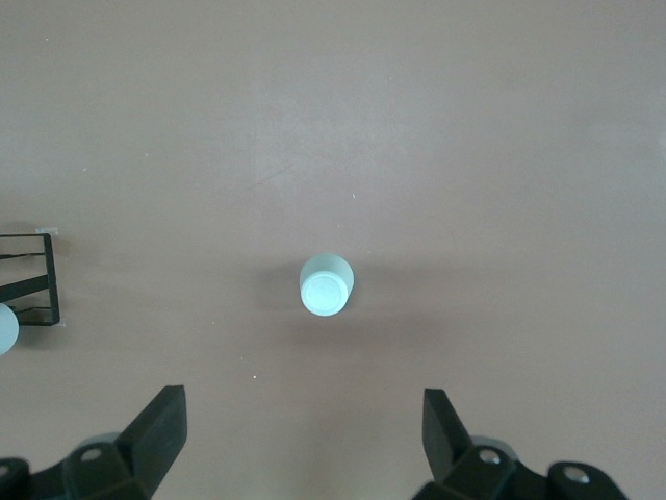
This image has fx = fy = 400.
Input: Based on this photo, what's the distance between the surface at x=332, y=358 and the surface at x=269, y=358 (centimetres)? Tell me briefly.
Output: The Euclidean distance from the surface at x=332, y=358 to the surface at x=269, y=358 measures 9.2 centimetres.
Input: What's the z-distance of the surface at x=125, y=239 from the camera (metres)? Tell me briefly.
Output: The estimated depth of the surface at x=125, y=239 from the camera is 0.563 metres.
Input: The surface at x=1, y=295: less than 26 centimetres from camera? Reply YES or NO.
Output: NO
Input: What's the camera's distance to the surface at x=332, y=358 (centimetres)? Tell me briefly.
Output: The estimated depth of the surface at x=332, y=358 from the camera is 58.5 centimetres.
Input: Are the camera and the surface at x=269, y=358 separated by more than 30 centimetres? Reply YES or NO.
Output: YES
